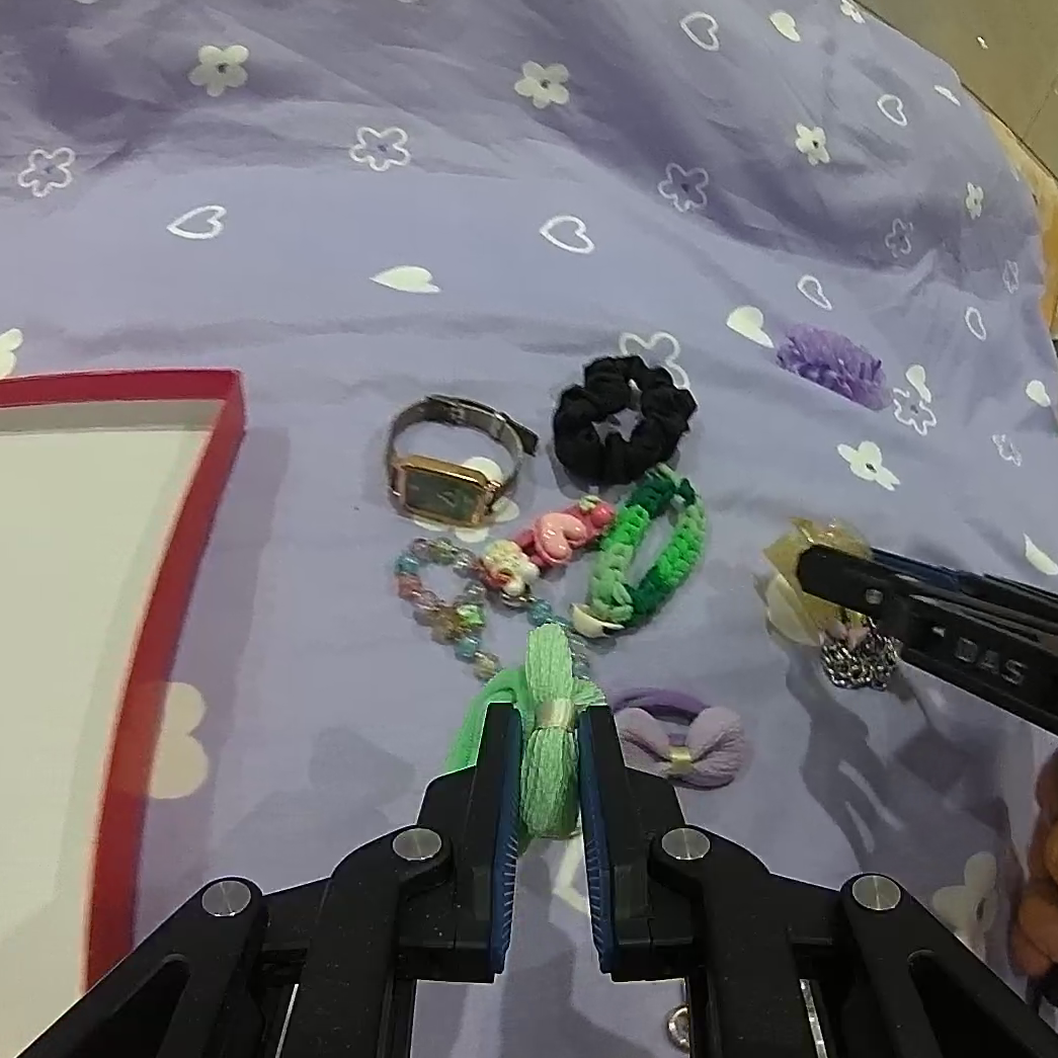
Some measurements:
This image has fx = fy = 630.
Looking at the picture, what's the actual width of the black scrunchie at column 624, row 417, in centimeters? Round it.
5 cm.
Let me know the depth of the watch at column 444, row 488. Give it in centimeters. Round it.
23 cm.
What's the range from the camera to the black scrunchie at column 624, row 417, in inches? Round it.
11 in.
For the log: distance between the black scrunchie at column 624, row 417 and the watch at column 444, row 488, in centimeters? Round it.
9 cm.
